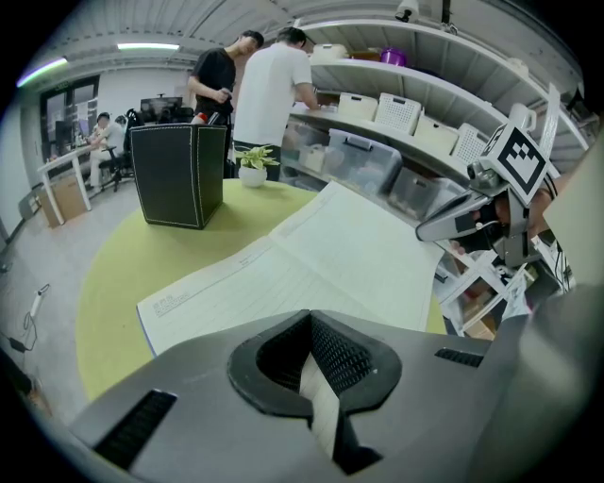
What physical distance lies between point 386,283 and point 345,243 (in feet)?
0.24

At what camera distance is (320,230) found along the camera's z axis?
19.7 cm

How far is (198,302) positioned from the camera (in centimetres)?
9.1

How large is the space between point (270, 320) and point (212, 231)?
0.13 metres

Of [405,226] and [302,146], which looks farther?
[302,146]

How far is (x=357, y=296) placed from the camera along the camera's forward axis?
14.2cm

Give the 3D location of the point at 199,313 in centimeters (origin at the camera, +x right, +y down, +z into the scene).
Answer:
(-8.1, 5.6, 8.5)

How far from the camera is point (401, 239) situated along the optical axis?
0.627 feet

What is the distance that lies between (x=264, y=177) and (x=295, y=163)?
938mm

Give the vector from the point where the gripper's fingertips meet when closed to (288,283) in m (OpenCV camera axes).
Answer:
(-0.026, -0.012, 0.022)

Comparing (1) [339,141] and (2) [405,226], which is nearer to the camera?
(2) [405,226]

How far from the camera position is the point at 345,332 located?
7.1 centimetres

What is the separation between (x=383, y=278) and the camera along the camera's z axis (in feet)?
0.53

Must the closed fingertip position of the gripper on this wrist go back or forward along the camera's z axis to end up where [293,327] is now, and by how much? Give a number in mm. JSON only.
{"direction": "back", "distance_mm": 27}

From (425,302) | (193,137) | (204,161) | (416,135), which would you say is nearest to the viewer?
(193,137)

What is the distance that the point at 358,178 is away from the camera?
861 millimetres

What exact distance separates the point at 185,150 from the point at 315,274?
0.593ft

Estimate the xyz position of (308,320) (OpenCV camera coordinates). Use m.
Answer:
(0.001, 0.061, 0.099)

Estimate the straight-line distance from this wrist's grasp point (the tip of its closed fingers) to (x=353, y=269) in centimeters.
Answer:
7.6

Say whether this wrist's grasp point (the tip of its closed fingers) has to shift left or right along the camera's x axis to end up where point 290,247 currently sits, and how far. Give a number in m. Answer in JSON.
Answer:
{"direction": "left", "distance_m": 0.028}

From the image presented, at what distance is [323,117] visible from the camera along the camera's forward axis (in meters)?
0.82

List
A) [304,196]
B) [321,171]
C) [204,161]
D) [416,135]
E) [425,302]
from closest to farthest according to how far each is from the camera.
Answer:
[204,161]
[425,302]
[304,196]
[416,135]
[321,171]

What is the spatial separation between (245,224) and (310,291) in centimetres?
12.9

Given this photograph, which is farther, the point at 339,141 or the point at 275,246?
the point at 339,141

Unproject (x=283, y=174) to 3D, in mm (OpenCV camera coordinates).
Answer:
(-217, -608, 1257)

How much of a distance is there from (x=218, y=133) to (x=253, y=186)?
16.1 centimetres

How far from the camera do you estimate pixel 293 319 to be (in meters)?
0.09
